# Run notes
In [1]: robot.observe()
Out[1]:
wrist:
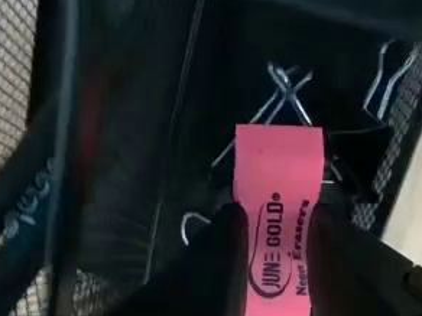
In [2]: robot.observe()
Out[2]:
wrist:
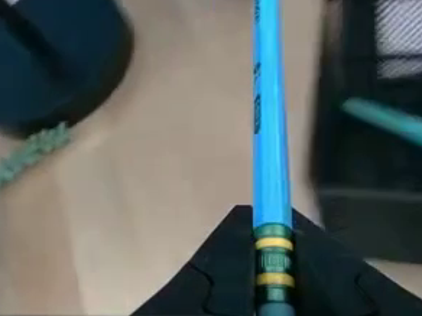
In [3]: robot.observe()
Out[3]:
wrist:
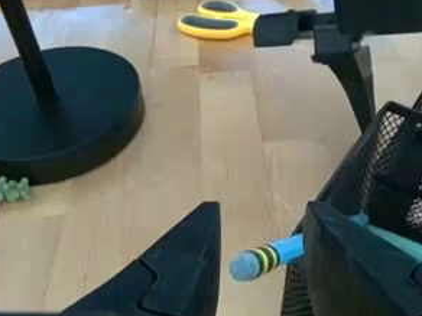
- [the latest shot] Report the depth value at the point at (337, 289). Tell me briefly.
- The scene depth at the point at (337, 289) is 3.2 inches.
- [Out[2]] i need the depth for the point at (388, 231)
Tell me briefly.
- The scene depth at the point at (388, 231) is 9.6 inches.
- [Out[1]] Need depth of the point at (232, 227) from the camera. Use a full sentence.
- In camera coordinates, the point at (232, 227) has a depth of 3.5 inches.
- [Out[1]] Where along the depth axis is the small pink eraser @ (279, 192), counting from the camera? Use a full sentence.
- In camera coordinates, the small pink eraser @ (279, 192) has a depth of 4.1 inches.
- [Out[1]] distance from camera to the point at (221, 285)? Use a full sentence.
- The camera sees the point at (221, 285) at a depth of 2.7 inches.
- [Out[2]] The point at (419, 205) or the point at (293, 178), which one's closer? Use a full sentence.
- When the point at (293, 178) and the point at (419, 205) are compared by distance to the camera, the closer is the point at (419, 205).
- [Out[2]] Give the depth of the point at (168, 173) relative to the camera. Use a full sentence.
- In camera coordinates, the point at (168, 173) has a depth of 12.8 inches.
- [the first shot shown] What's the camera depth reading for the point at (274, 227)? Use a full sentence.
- Seen from the camera, the point at (274, 227) lies at a depth of 4.2 inches.
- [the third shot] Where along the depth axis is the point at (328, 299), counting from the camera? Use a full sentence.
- From the look of it, the point at (328, 299) is 3.4 inches from the camera.
